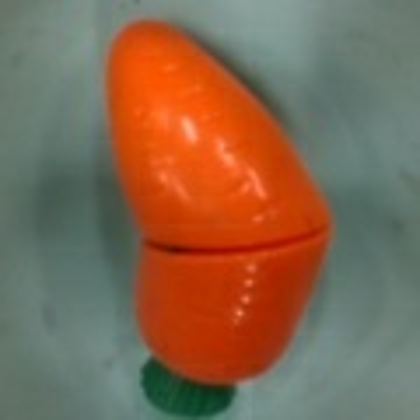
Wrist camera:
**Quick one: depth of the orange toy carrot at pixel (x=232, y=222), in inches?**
Roughly 3.5in.

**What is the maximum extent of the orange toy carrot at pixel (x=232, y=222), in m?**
Best guess, 0.059m.

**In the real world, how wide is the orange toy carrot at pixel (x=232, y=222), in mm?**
Looks like 32mm.

